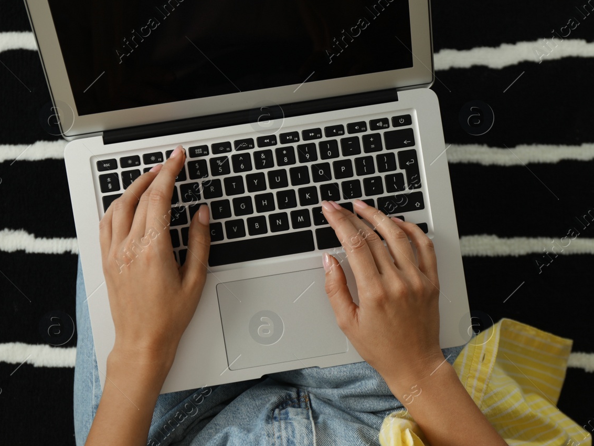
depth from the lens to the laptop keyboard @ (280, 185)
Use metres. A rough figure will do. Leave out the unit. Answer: 0.56
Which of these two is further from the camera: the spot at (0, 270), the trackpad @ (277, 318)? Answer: spot at (0, 270)
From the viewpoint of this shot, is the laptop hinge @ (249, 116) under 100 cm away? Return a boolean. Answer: true
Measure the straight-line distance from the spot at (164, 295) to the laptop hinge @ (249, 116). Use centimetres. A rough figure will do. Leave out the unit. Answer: 16
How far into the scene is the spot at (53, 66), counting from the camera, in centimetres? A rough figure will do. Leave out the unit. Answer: 52
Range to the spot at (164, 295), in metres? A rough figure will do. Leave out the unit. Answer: 0.54
